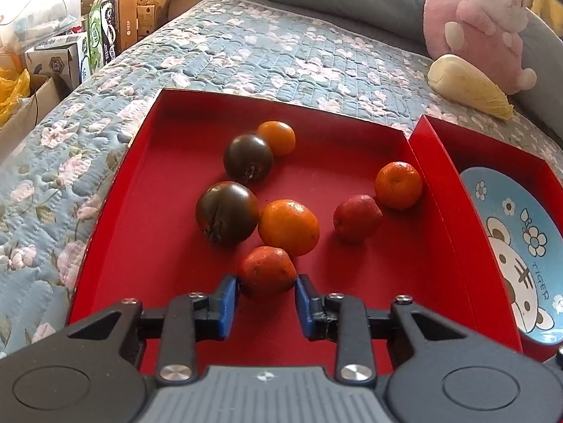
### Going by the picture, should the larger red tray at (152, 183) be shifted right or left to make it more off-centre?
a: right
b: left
b

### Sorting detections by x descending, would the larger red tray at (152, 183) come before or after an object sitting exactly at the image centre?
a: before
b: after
b

